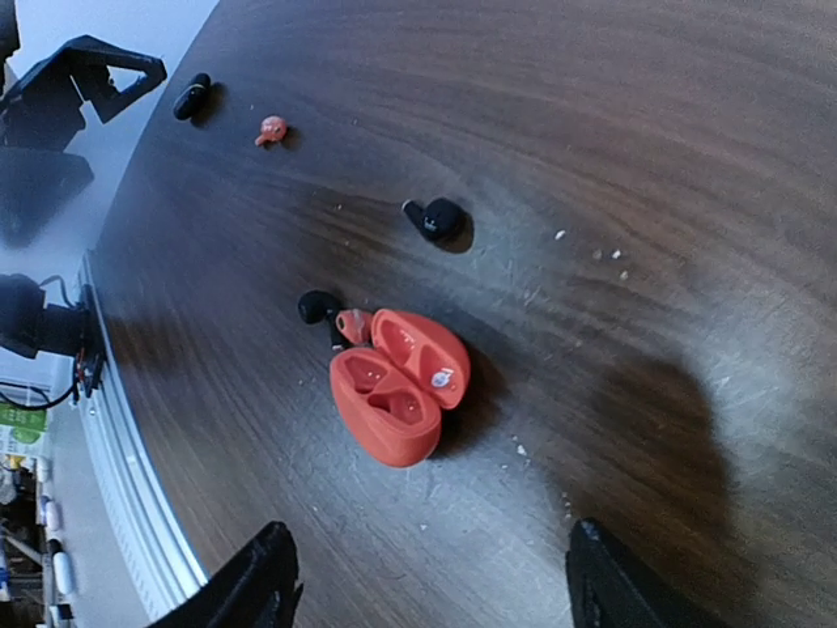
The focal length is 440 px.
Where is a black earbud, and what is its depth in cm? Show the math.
Pixel: (442, 221)
Opposite edges: (433, 201), (437, 241)
Apparent size = √((437 − 433)² + (241 − 201)²) = 40 px
Real size ≈ 1.6 cm
Depth = focal length × real size / apparent size = 440 × 1.6 / 40 = 17.6 cm
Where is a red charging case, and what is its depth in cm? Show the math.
Pixel: (394, 386)
Opposite edges: (354, 436), (450, 332)
Apparent size = √((450 − 354)² + (436 − 332)²) = 142 px
Real size ≈ 5.1 cm
Depth = focal length × real size / apparent size = 440 × 5.1 / 142 = 15.8 cm
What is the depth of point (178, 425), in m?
0.28
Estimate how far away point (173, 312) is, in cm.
31.3
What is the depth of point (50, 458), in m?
0.57
